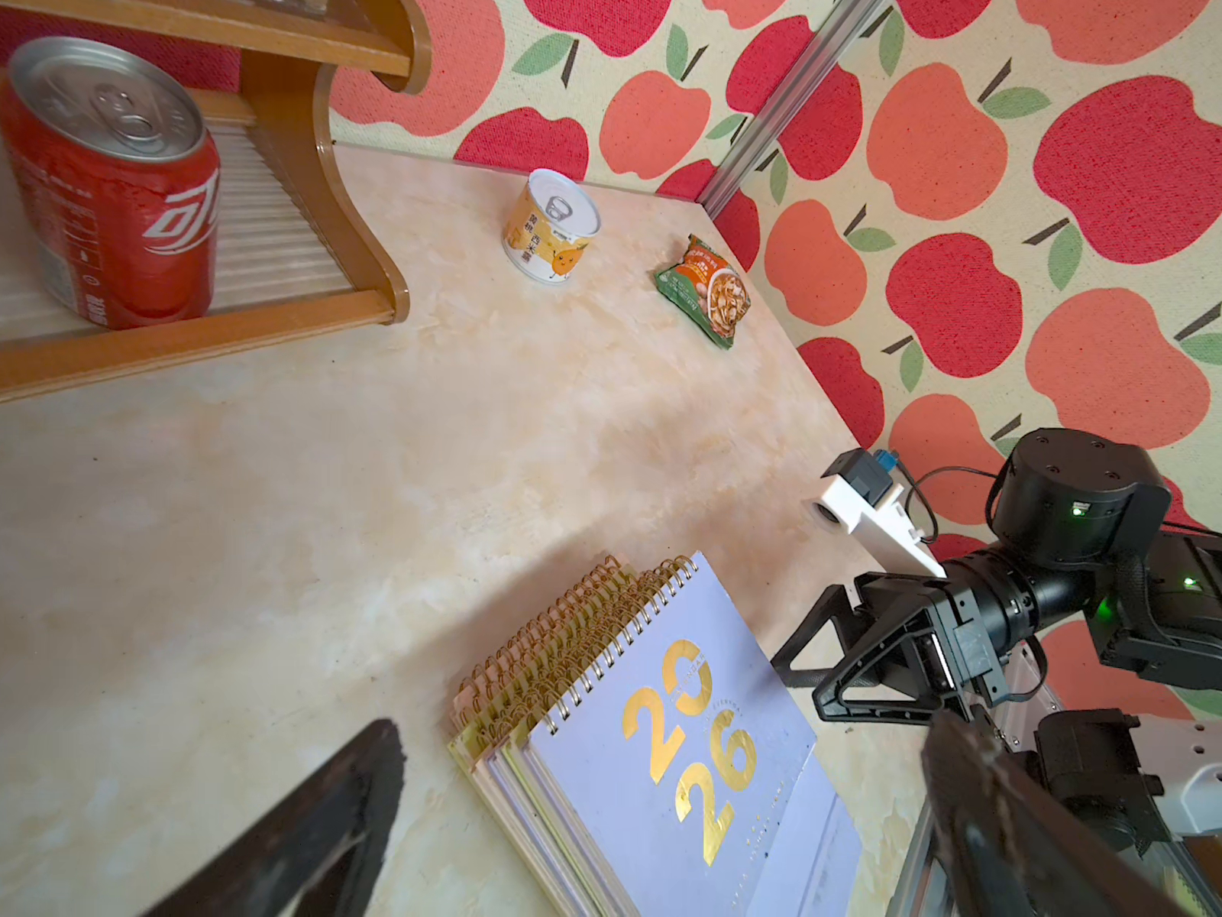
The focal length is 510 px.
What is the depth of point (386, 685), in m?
0.27
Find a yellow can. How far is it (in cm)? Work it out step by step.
Pixel: (554, 224)
Endpoints: (521, 270), (576, 184)
Size in pixels = √((576 − 521)² + (270 − 184)²) = 102 px
Real size ≈ 9.2 cm
Distance = focal length × real size ÷ size in pixels = 510 × 9.2 ÷ 102 = 46.0 cm
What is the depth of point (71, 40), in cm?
20.0
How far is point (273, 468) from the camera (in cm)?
28.2
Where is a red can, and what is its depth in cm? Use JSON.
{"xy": [111, 147], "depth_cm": 19.6}
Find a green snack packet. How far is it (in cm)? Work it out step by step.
Pixel: (701, 284)
Endpoints: (678, 263), (739, 319)
Size in pixels = √((739 − 678)² + (319 − 263)²) = 83 px
Real size ≈ 10.3 cm
Distance = focal length × real size ÷ size in pixels = 510 × 10.3 ÷ 83 = 63.3 cm
